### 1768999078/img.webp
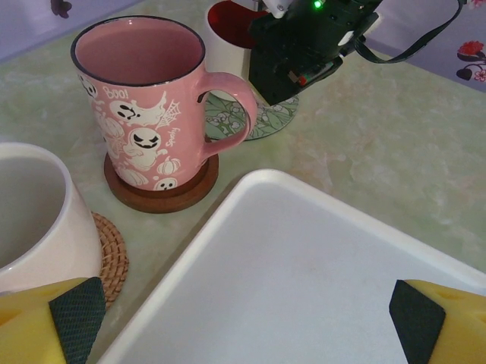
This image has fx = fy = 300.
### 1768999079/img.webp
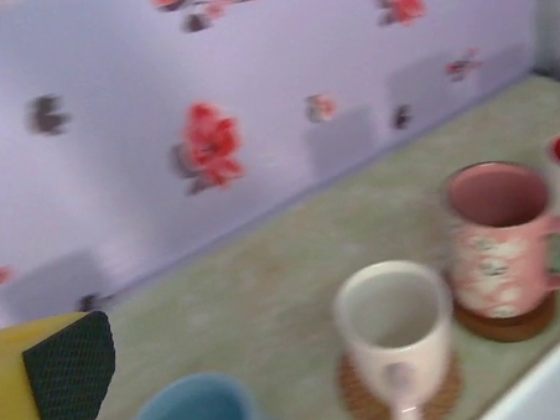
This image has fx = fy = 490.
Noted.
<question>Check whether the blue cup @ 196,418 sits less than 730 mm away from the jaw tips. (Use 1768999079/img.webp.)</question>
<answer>yep</answer>
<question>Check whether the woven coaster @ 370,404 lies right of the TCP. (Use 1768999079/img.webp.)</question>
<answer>yep</answer>
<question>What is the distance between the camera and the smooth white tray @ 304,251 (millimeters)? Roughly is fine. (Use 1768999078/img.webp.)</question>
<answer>The camera sees the smooth white tray @ 304,251 at a depth of 258 mm.</answer>
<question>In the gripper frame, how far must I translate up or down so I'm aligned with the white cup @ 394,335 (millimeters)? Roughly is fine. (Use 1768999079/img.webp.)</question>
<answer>Viewed through the wrist-mounted camera, the white cup @ 394,335 is displaced vertically from the gripper's boresight by 262 mm down.</answer>
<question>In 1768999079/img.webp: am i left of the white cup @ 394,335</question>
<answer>yep</answer>
